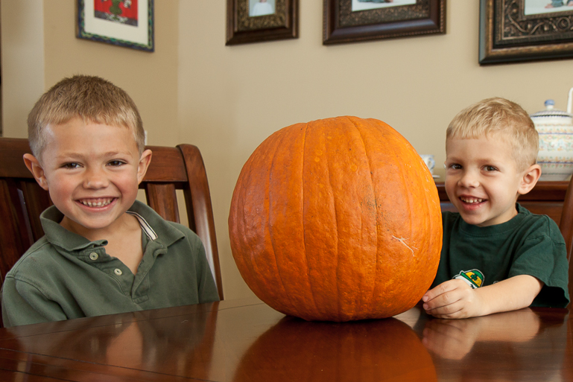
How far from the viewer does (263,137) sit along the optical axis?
87.2 inches

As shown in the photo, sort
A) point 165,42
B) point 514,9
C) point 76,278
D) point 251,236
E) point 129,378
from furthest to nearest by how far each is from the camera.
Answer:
point 165,42 > point 514,9 > point 76,278 > point 251,236 > point 129,378

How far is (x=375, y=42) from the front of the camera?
1.96m

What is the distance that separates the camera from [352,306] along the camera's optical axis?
599mm

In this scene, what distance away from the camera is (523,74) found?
5.63 ft

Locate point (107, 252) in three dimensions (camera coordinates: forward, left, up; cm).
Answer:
(97, 35, -12)

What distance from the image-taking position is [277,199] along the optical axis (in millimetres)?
596

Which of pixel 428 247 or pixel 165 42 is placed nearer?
pixel 428 247

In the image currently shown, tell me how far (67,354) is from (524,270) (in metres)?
0.70

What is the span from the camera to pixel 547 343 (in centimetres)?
50

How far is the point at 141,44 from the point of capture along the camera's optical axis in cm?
224

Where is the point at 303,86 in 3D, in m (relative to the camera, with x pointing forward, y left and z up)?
(2.13, -0.07, 0.45)

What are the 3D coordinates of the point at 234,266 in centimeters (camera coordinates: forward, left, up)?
(224, 24, -35)

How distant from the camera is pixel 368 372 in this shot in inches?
15.4

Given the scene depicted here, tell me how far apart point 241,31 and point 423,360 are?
203cm

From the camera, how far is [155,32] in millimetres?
2324

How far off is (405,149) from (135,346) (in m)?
0.40

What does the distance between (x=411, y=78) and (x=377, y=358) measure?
1632 millimetres

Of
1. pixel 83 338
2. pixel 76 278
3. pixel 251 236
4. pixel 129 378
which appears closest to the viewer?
pixel 129 378

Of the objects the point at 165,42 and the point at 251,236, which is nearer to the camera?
the point at 251,236

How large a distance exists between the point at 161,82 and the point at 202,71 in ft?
0.66

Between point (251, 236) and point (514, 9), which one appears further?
point (514, 9)

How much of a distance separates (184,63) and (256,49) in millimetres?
428
